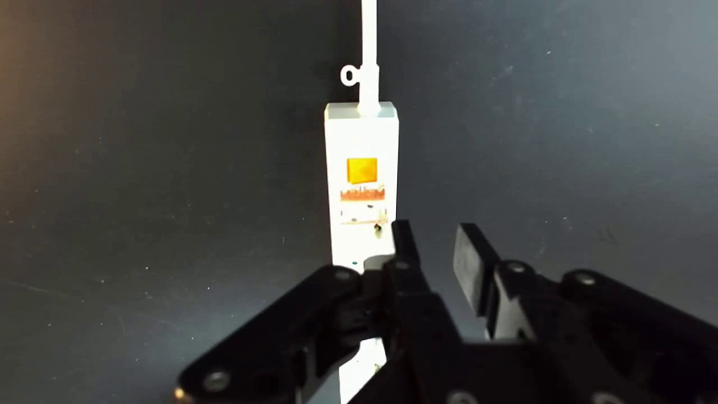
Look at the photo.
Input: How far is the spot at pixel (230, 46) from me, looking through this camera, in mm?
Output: 282 mm.
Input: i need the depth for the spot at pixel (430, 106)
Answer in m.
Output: About 0.31 m from the camera.
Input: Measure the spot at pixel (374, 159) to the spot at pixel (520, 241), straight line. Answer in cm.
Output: approx 18 cm
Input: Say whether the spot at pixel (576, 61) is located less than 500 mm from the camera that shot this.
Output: yes
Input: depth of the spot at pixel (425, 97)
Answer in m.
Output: It's about 0.31 m away.
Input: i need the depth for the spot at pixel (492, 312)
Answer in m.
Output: Estimated at 0.13 m.
